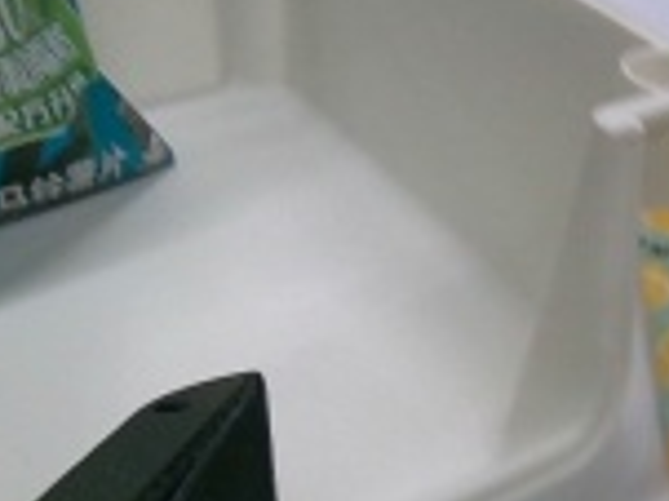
how about the surface at (423, 11), is it farther than 60 cm from the camera
A: No
B: Yes
Answer: A
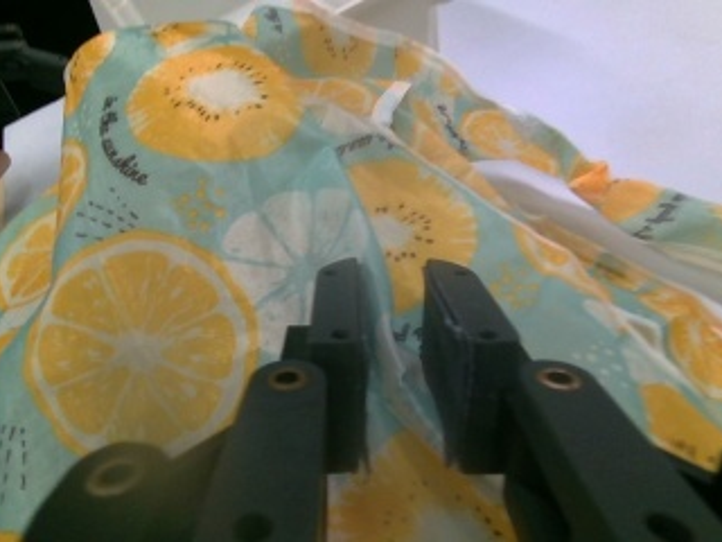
how about the surface at (251, 165), is it farther than 10 cm from the camera
A: No
B: Yes
Answer: B
